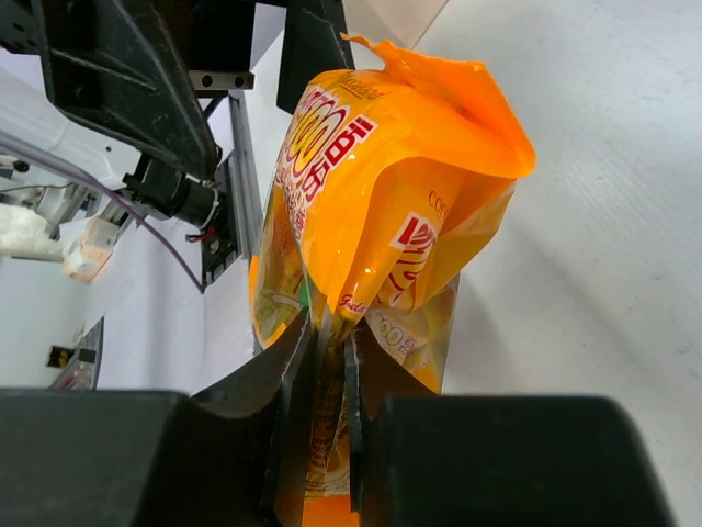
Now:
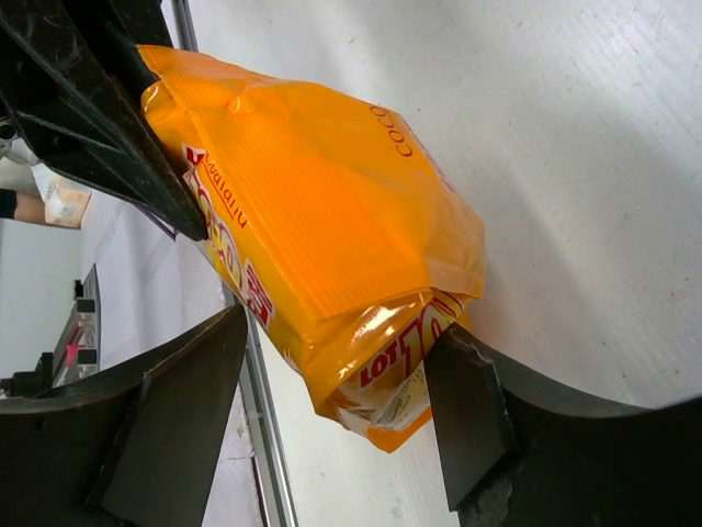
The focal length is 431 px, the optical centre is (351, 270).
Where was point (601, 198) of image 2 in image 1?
[579, 251]
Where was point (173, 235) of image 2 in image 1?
[202, 286]
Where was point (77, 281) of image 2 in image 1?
[54, 346]
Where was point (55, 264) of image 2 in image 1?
[36, 326]
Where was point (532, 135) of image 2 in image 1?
[530, 210]
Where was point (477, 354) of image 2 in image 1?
on the gripper
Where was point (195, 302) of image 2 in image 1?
[219, 345]
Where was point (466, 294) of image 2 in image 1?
moved
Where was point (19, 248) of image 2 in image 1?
[4, 306]
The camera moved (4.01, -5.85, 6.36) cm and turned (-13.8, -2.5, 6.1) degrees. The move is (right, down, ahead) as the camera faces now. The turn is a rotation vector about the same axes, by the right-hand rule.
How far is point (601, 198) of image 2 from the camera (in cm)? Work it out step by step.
In image 1: (579, 251)
Lens distortion: small
Without the rotation = (579, 251) rotated by (13.8, 2.5, -6.1) degrees = (606, 114)
Shift in y = 114 - 198 = -84 px
Pixels from centre = 114 - 270 = -156 px
Depth = (focal length · move down - pixels from centre · move ahead) / shift = (431 · (-5.85) - (-156) · 6.36) / (-84) = (-2521.35 - (-992.16)) / (-84) = -1529.19 / (-84) = 18.2 cm
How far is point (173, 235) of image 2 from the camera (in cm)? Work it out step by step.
In image 1: (202, 286)
Lens distortion: small
Without the rotation = (202, 286) rotated by (13.8, 2.5, -6.1) degrees = (218, 197)
Shift in x = 218 - 173 = 45 px
Pixels from centre = 218 - 351 = -133 px
Depth = (focal length · move right - pixels from centre · move ahead) / shift = (431 · 4.01 - (-133) · 6.36) / 45 = (1728.31 - (-845.88)) / 45 = 2574.19 / 45 = 57.2 cm
